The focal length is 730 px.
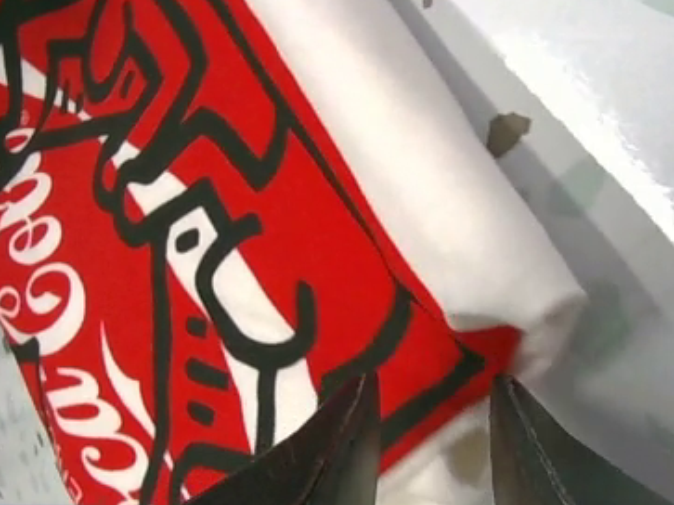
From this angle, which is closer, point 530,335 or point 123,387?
point 530,335

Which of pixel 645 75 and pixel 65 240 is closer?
pixel 645 75

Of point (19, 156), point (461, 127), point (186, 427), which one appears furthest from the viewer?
point (19, 156)

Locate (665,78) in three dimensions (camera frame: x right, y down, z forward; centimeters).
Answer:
(6.0, -3.2, 12.8)

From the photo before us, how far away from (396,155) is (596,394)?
65mm

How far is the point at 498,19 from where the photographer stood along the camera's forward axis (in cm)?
15.6

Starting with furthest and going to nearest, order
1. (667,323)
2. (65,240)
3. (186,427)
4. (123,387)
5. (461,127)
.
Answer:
(65,240) → (123,387) → (186,427) → (461,127) → (667,323)

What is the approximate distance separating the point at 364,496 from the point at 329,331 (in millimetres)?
71

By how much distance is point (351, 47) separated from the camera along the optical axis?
16.8 centimetres

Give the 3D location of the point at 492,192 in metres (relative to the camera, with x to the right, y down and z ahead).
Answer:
(0.031, -0.012, 0.146)

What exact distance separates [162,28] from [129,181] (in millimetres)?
51

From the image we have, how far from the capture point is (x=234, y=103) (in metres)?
0.209

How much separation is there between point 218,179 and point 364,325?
0.069 m

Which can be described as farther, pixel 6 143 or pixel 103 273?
pixel 6 143

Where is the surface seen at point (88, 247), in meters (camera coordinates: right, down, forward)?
(-0.087, -0.001, 0.272)

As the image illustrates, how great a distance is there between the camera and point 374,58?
0.542 ft

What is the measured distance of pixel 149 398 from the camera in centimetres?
24.8

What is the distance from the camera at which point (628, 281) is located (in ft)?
0.448

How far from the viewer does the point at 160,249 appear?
0.240 metres

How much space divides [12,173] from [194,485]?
153 mm

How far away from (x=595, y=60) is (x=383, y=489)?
10.8cm

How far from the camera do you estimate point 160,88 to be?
23.4 cm

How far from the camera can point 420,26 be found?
174 millimetres
